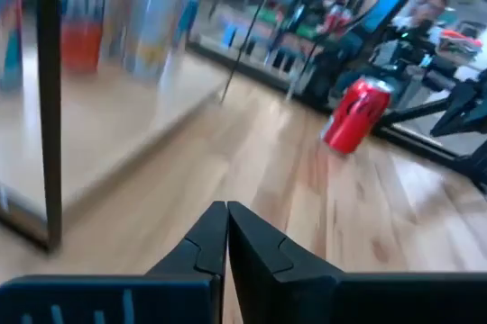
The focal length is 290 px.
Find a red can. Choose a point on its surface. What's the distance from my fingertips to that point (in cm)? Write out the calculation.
Where the fingertips would meet: at (228, 216), depth: about 11.0 cm
Red can: at (358, 112), depth: about 47.6 cm
Forward = object depth - fingertip depth = 47.6 - 11.0 = 36.6 cm
Right of the fingertips: about 24.7 cm
Down from the fingertips: about -10.4 cm
Total distance = sqrt(forward^2 + right^2 + down^2) = sqrt(36.6^2 + 24.7^2 + (-10.4)^2) = 45.4 cm
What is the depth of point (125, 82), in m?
0.363
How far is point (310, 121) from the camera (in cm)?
59.6
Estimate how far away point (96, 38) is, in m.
0.319
